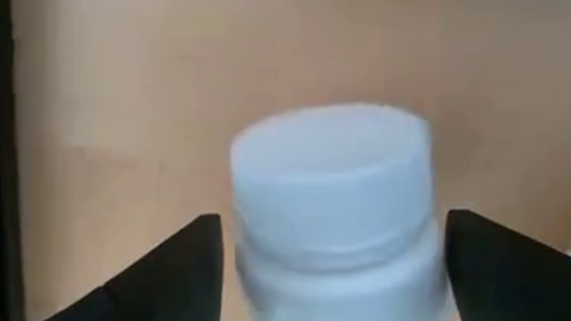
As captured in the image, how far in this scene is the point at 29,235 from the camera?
131 millimetres

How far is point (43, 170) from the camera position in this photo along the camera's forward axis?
123mm

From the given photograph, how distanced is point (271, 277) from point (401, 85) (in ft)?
0.146

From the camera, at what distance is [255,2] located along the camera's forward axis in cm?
10.3

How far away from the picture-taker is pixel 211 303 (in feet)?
0.308

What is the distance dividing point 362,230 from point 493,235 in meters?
0.022

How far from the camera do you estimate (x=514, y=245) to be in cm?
8.7

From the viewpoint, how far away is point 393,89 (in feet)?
0.354

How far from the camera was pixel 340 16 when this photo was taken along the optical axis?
0.337 ft

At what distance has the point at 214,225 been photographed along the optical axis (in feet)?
0.329

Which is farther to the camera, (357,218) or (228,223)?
(228,223)

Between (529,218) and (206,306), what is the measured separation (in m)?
0.071

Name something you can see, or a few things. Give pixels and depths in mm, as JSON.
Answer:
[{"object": "pill bottle", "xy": [330, 248], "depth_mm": 93}]

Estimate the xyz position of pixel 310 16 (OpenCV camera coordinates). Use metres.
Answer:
(0.005, -0.027, 0.103)

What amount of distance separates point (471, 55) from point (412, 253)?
39 millimetres

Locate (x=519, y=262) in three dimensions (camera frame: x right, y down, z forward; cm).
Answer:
(3.4, 1.5, 8.1)
